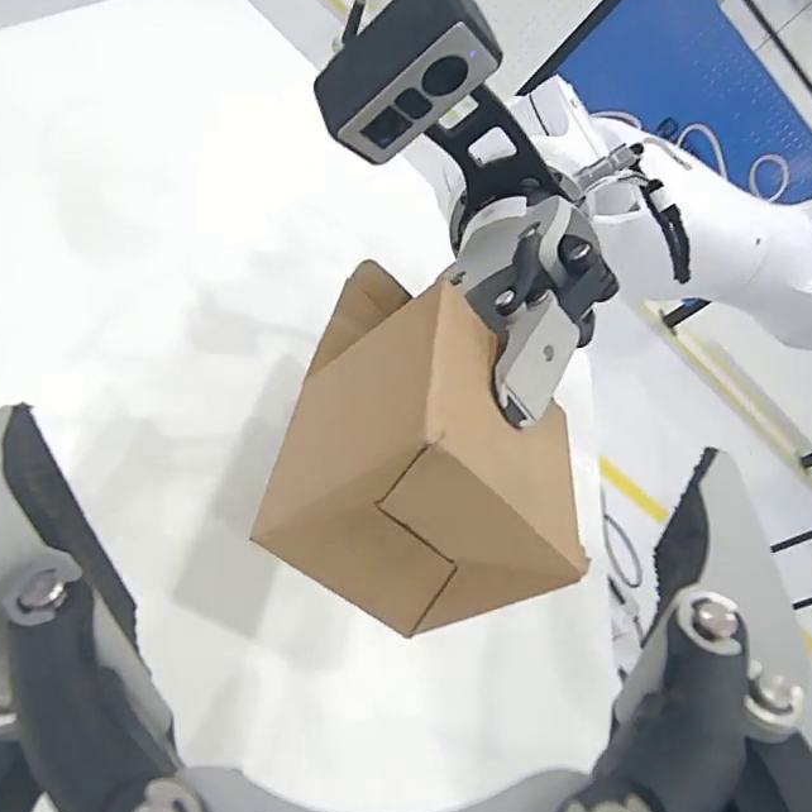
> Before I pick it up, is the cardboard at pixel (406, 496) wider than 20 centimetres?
No.
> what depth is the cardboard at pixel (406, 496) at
17.3 centimetres.
